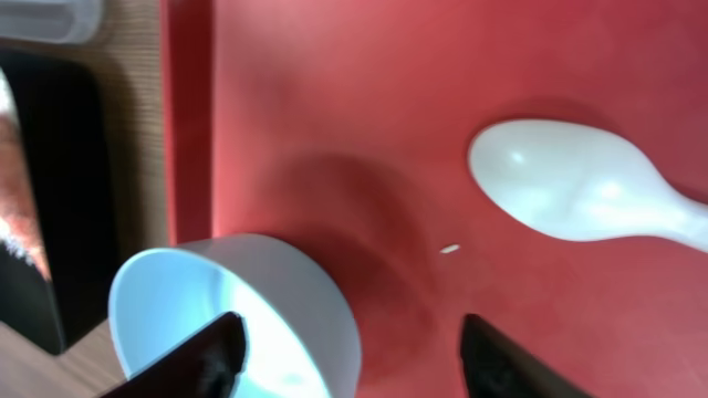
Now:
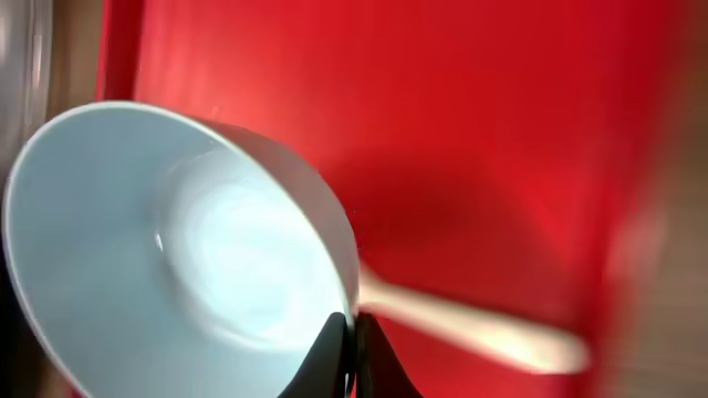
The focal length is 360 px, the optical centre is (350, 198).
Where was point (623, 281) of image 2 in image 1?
out of view
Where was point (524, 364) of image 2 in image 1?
out of view
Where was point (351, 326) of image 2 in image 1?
on the gripper
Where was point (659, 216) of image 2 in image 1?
out of view
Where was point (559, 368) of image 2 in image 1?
out of view
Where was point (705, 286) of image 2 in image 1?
out of view
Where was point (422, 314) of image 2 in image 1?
out of view
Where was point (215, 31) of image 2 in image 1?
out of view
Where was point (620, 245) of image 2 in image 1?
out of view
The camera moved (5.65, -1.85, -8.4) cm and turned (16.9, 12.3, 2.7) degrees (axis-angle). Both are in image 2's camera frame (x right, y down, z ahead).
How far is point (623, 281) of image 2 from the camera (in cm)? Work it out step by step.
Match in image 1: out of view, so can't triangulate
Depth ~ 17.4 cm
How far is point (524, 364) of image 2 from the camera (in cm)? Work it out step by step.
Match in image 1: out of view, so can't triangulate
Depth ~ 18.2 cm
